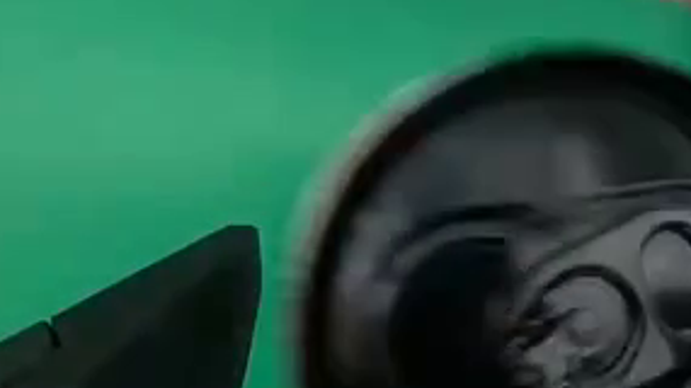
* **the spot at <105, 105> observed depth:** 22.4 centimetres.
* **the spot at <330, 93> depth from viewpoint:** 22.4 centimetres.
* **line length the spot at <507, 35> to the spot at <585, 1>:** 2.6 centimetres.
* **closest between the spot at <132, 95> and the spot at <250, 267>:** The spot at <250, 267>.
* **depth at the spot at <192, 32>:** 22.5 centimetres.
